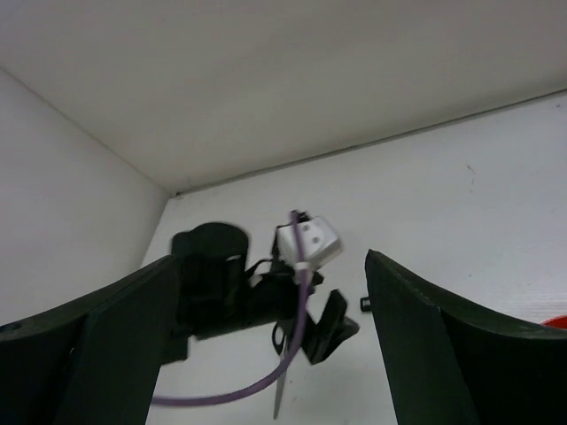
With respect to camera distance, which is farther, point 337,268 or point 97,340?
point 337,268

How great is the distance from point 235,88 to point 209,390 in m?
0.595

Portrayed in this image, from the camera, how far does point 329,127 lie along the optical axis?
0.777m

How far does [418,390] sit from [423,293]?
0.025m

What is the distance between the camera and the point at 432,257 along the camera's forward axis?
0.561 meters

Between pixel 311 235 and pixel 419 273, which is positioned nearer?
pixel 311 235

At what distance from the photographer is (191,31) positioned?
64.5cm

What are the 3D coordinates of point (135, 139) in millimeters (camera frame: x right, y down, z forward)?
(-402, -202, 933)

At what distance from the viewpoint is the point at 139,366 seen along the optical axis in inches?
4.18

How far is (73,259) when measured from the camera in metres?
0.852

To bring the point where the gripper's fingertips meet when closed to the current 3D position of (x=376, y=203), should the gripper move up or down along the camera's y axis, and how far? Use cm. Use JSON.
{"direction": "up", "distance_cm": 4.2}

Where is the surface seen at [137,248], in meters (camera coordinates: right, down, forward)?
(-0.426, 0.097, 1.008)

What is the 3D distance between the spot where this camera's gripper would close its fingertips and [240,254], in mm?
172

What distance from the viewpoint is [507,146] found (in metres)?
0.602

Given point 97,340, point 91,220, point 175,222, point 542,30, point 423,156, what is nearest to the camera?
point 97,340

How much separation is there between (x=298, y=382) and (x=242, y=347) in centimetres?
13.6

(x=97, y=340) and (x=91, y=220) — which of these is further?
(x=91, y=220)

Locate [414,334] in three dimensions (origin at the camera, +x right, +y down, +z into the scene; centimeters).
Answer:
(3.4, 3.2, 9.3)

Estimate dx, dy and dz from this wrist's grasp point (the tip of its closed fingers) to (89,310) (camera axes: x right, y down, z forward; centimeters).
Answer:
(-4.3, 0.4, -6.3)

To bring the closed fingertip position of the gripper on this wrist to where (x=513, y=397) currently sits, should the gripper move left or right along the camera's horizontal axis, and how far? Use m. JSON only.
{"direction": "right", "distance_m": 0.043}

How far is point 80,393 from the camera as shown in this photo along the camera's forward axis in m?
0.076

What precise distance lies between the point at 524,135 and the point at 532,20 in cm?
17.6

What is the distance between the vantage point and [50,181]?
2.759 ft

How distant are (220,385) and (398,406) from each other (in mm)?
595

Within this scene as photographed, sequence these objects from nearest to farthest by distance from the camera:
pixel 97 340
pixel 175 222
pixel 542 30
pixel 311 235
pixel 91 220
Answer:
1. pixel 97 340
2. pixel 311 235
3. pixel 542 30
4. pixel 91 220
5. pixel 175 222

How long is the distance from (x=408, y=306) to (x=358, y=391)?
1.559 ft

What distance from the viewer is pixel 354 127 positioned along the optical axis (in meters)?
0.763
